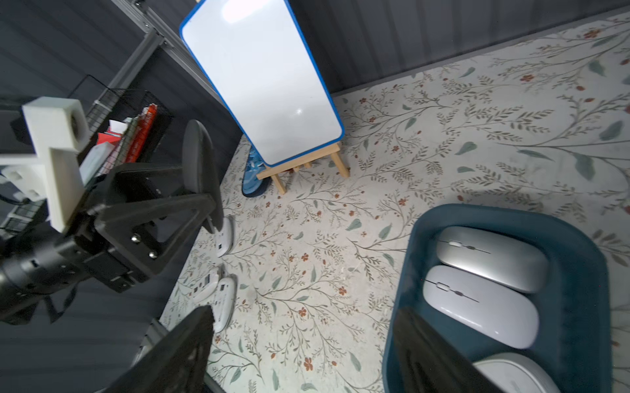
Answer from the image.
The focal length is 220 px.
Q1. The silver mouse seen at column 493, row 255 is how far from the camera? Use metres.
A1. 0.272 meters

Q2. Does the TCP fall short of the white mouse seen at column 477, row 302 after 0.16 meters along its heading? Answer yes or no.
A2. no

Q3. is the white mouse seen at column 477, row 302 on the gripper's right side
Answer yes or no.
A3. yes

